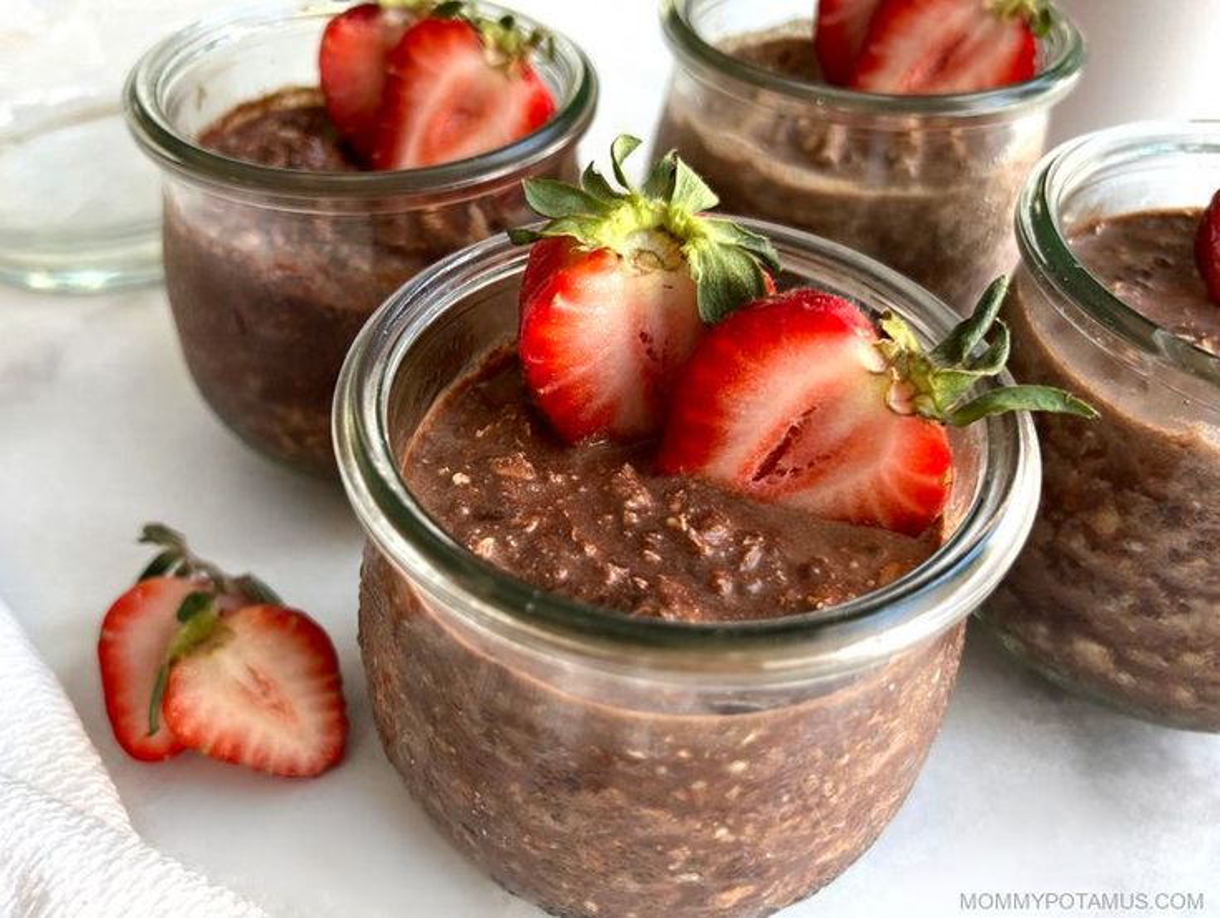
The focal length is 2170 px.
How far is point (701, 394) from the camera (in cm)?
28.6
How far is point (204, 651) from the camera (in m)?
0.31
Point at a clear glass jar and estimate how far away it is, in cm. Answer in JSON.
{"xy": [644, 694], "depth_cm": 25.8}
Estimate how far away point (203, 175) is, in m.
0.33
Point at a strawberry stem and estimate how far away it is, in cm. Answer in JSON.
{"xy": [658, 228], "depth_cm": 29.0}
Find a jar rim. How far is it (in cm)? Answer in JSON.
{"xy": [658, 636], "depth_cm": 25.0}
